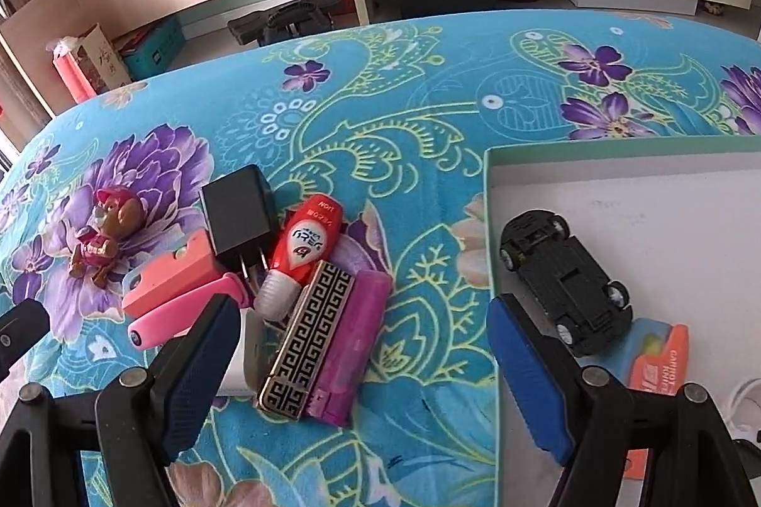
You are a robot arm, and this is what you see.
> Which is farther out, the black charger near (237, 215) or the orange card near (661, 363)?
the black charger
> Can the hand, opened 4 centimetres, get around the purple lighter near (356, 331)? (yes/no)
yes
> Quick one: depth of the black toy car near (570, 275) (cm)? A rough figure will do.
15 centimetres
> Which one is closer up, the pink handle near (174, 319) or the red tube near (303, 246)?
the pink handle
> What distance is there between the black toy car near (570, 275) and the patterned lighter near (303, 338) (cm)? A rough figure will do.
12 centimetres
